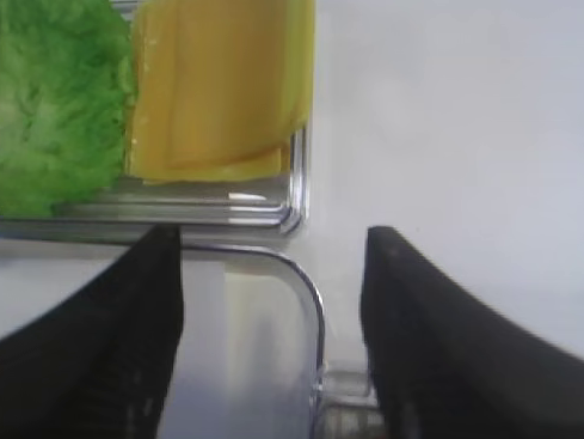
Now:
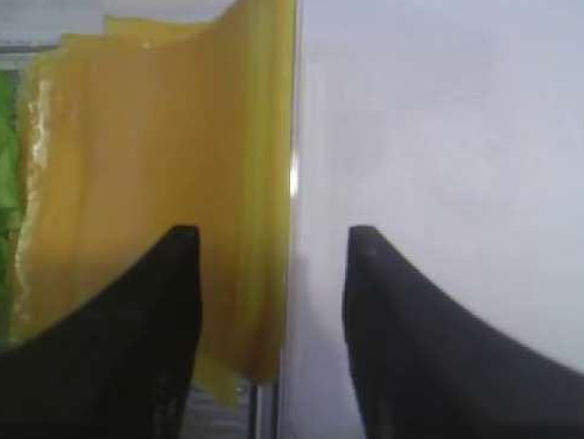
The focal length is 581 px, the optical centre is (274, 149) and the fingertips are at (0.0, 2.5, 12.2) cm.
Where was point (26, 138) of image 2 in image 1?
[139, 51]
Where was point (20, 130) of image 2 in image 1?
[135, 46]
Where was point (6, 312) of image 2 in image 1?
[127, 157]
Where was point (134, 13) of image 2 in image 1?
out of view
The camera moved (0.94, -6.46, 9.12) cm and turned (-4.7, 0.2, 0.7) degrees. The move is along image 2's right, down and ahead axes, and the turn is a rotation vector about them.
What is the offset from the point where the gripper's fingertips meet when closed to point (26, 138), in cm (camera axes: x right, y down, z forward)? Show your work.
Match in image 1: (139, 51)
Lens distortion: small
With the camera's turn undone = (139, 51) rotated by (4.7, -0.2, -0.7) degrees = (133, 3)
Disparity in y = 3 - 138 = -135 px
Pixels from centre = 3 - 149 = -146 px
Depth = (focal length * move down - pixels from centre * move ahead) / disparity = (581 * (-6.46) - (-146) * 9.12) / (-135) = (-3753.26 - (-1331.52)) / (-135) = -2421.74 / (-135) = 17.9 cm
Right of the camera = (x - centre x) * depth / focal length = (26 - 274) * 17.9 / 581 = -7.6 cm
Down from the camera = (y - centre y) * depth / focal length = (138 - 149) * 17.9 / 581 = -0.3 cm
From the fingertips = (right, down, depth) - fingertips = (-7.6, -0.3, 17.9) - (0.0, 2.5, 12.2) = (-7.6, -2.8, 5.7) cm
Between the fingers? no
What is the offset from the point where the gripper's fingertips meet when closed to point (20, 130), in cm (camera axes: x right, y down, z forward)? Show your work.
Match in image 1: (135, 46)
Lens distortion: small
With the camera's turn undone = (135, 46) rotated by (4.7, -0.2, -0.7) degrees = (129, -2)
Disparity in y = -2 - 130 = -132 px
Pixels from centre = -2 - 149 = -151 px
Depth = (focal length * move down - pixels from centre * move ahead) / disparity = (581 * (-6.46) - (-151) * 9.12) / (-132) = (-3753.26 - (-1377.12)) / (-132) = -2376.14 / (-132) = 18.0 cm
Right of the camera = (x - centre x) * depth / focal length = (20 - 274) * 18.0 / 581 = -7.9 cm
Down from the camera = (y - centre y) * depth / focal length = (130 - 149) * 18.0 / 581 = -0.6 cm
From the fingertips = (right, down, depth) - fingertips = (-7.9, -0.6, 18.0) - (0.0, 2.5, 12.2) = (-7.9, -3.1, 5.8) cm
Between the fingers? no
